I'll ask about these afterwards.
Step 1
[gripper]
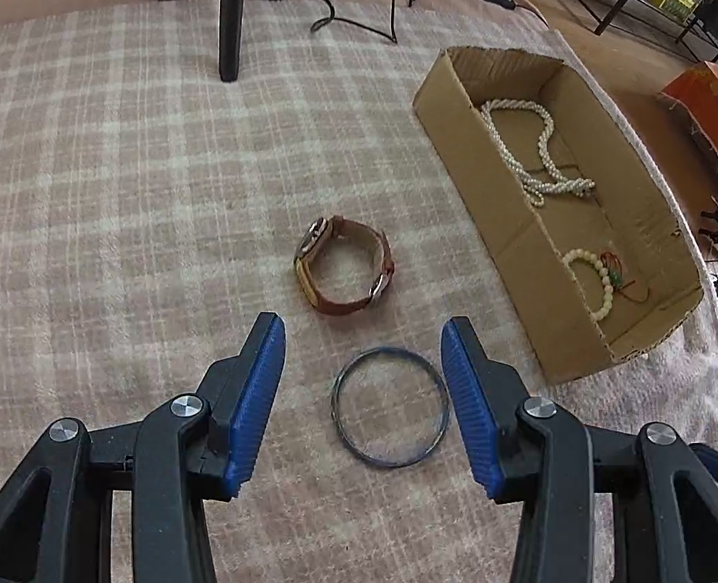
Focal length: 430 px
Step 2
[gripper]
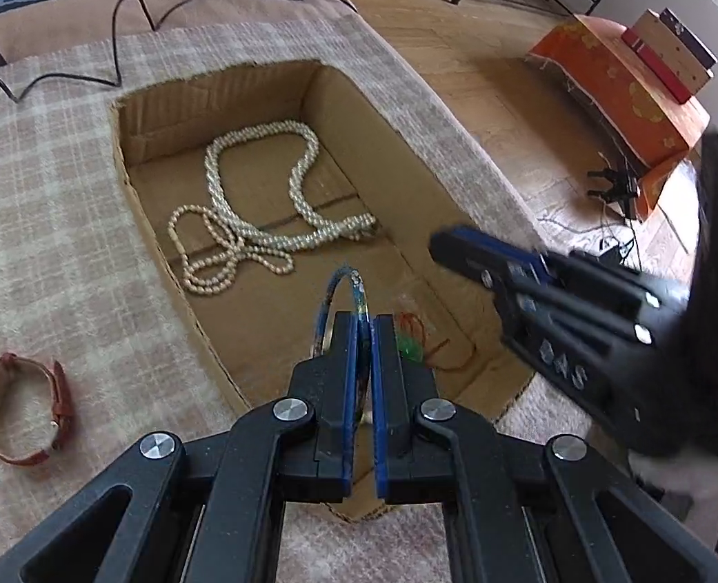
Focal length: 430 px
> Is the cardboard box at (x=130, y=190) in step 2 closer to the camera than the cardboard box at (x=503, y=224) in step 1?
yes
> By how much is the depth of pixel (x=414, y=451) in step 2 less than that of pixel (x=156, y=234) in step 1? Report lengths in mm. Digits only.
152
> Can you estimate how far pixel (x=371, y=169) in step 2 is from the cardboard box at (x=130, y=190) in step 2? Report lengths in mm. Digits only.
175
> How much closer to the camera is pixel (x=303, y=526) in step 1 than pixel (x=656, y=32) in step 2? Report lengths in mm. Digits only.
986
